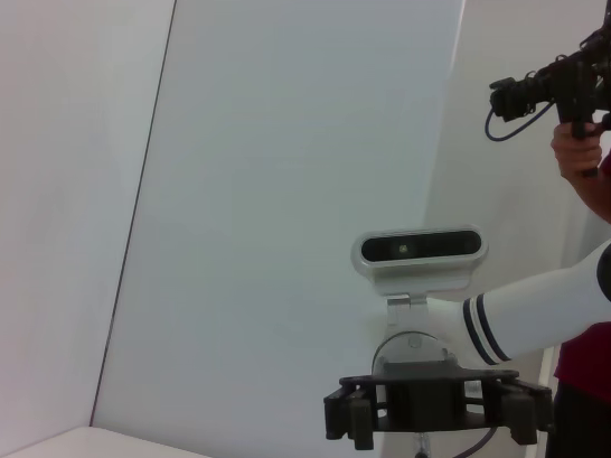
* **depth to the point at (93, 329) (cm):** 91
* **the point at (57, 55) distance to camera (cm):** 73
* **distance camera to the point at (454, 7) (cm):** 91
* **measured depth of the point at (372, 133) (cm):** 91
* **depth at the point at (57, 141) (cm):** 75
